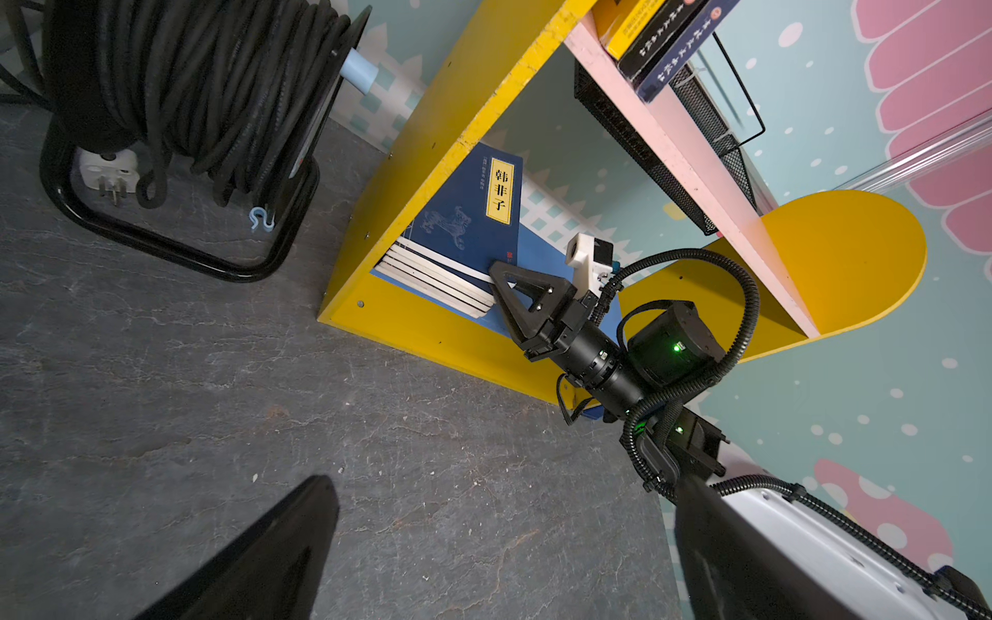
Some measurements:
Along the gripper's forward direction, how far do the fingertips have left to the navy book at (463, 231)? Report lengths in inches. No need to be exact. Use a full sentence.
The forward offset of the navy book at (463, 231) from the gripper's fingertips along the gripper's axis is 12 in.
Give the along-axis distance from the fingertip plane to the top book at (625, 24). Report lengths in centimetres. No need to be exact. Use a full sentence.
Ignoring sideways offset, the top book at (625, 24) is ahead of the fingertips along the gripper's axis by 16 cm.
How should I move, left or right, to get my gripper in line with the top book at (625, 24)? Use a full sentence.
In this image, the top book at (625, 24) sits on the gripper's right.
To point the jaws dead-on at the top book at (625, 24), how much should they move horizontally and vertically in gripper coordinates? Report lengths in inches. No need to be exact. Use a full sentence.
To line the gripper up with the top book at (625, 24) in its own frame, it should move 3 in to the right and 5 in up.
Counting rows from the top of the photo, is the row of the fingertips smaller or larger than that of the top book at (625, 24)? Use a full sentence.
The row number is larger for the fingertips.
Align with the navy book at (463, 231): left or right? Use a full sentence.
Aligning the TCP with the navy book at (463, 231) requires a shift to the left.
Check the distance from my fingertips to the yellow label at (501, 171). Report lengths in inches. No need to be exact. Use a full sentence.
From the fingertips, the distance to the yellow label at (501, 171) comes to 16 in.
